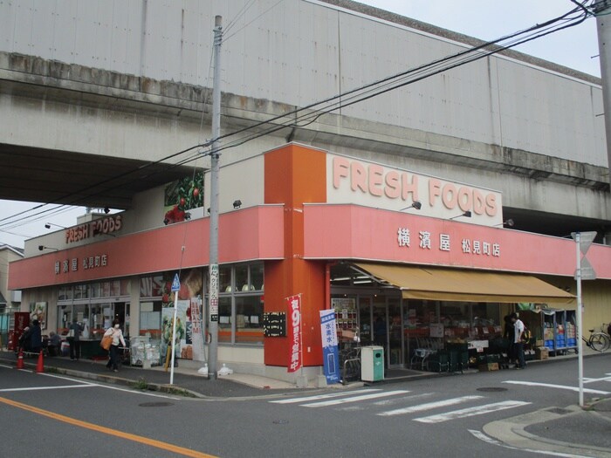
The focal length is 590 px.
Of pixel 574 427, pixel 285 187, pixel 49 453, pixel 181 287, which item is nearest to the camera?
pixel 49 453

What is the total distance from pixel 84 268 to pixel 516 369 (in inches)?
752

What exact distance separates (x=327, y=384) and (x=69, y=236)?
62.8 feet

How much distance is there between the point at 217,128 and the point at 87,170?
328 inches

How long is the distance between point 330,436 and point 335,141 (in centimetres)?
1729

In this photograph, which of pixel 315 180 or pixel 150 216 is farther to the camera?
pixel 150 216

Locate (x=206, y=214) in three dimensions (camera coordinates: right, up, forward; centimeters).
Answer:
(-338, 51, 2005)

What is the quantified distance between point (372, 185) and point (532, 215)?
702 inches

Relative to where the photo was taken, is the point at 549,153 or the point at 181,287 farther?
the point at 549,153

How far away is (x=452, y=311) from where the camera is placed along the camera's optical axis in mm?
21938

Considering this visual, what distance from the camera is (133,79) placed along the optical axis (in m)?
20.2

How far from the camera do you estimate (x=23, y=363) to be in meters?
22.3

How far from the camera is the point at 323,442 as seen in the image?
8.55 m

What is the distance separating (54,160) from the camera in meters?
21.3

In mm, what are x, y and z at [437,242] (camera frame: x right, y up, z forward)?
(4496, -445, 19969)

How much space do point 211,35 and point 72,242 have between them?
13723mm

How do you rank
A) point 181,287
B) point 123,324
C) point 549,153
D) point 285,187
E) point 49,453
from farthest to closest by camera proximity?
point 549,153, point 123,324, point 181,287, point 285,187, point 49,453

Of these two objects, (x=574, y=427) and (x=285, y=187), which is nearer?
(x=574, y=427)

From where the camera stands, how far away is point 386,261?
1805 cm

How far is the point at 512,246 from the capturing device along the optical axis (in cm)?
2345

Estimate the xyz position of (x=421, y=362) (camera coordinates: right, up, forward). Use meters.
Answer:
(3.90, -4.50, 19.78)

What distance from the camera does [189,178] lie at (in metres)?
21.9

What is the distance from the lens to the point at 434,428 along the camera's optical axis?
9680 mm
